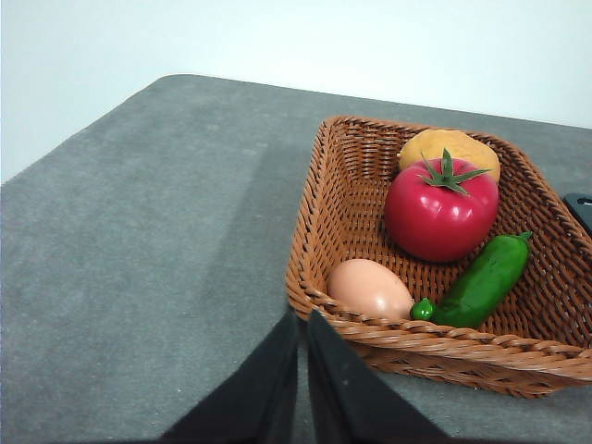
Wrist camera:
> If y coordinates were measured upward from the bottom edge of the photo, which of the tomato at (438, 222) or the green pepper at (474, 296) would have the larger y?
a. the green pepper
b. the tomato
b. the tomato
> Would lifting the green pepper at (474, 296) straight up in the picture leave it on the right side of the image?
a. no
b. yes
b. yes
